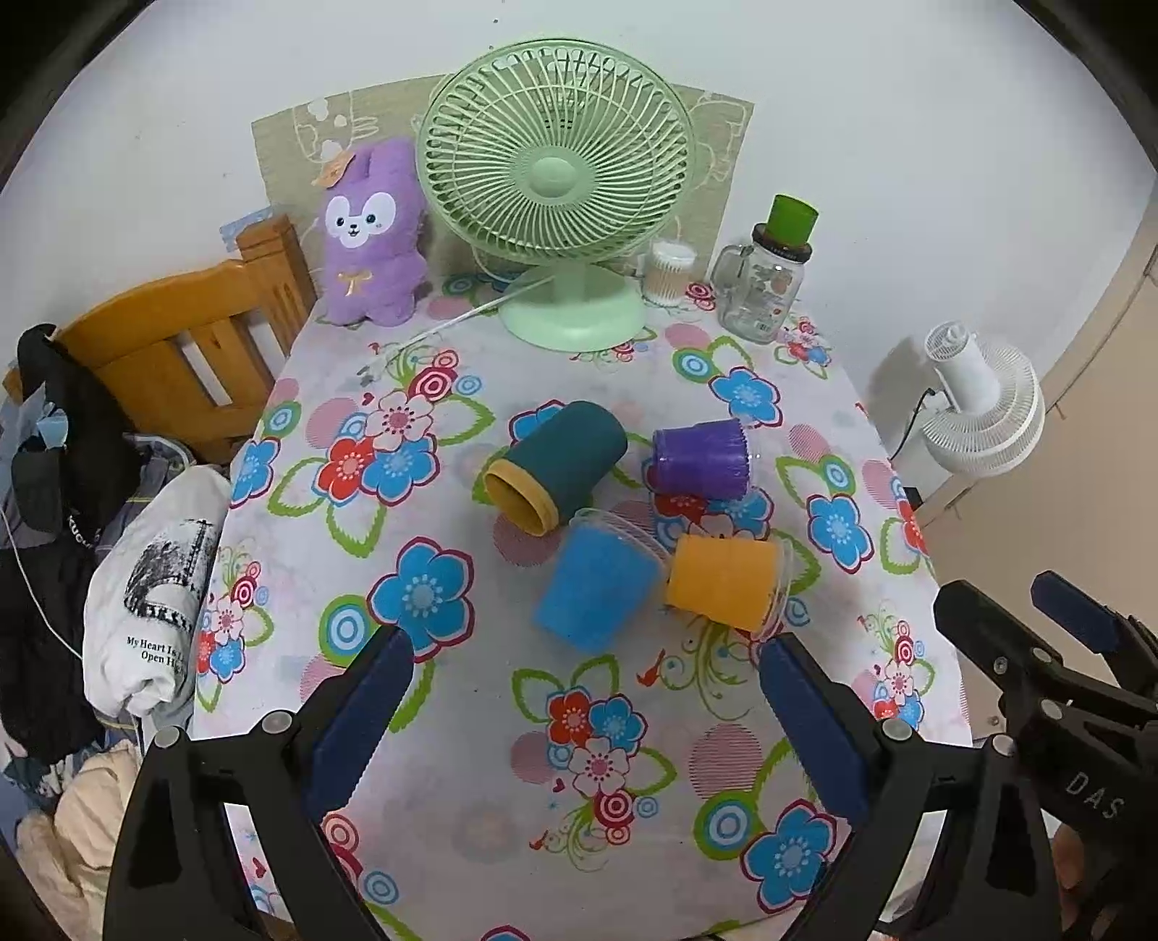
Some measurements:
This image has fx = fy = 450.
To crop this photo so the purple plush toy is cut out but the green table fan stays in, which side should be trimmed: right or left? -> Left.
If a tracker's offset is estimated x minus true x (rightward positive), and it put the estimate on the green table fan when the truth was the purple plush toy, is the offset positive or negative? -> Positive.
